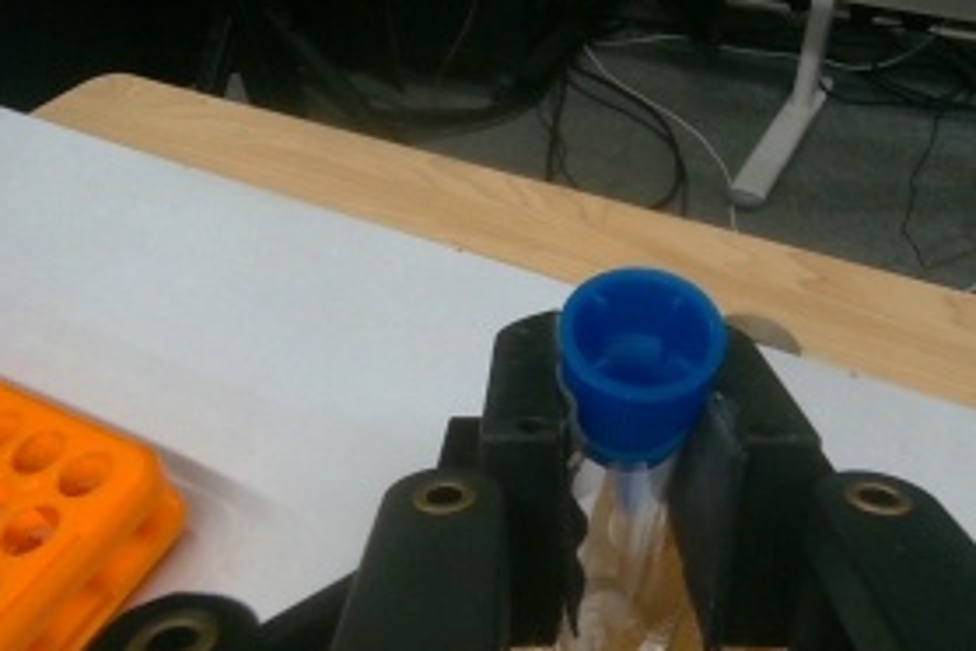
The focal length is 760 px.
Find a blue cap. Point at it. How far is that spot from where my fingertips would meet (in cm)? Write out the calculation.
Where the fingertips would meet: at (601, 383), depth ≈ 11.2 cm
Blue cap: at (641, 334), depth ≈ 9.0 cm
Forward = object depth - fingertip depth = 9.0 - 11.2 = -2.2 cm
Right of the fingertips ≈ 0.3 cm
Down from the fingertips ≈ -0.7 cm
Distance = √(forward² + right² + down²) = √((-2.2)² + 0.3² + (-0.7)²) = 2.3 cm
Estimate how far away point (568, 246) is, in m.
0.43
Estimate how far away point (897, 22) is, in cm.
185.2
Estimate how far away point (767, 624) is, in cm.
8.2
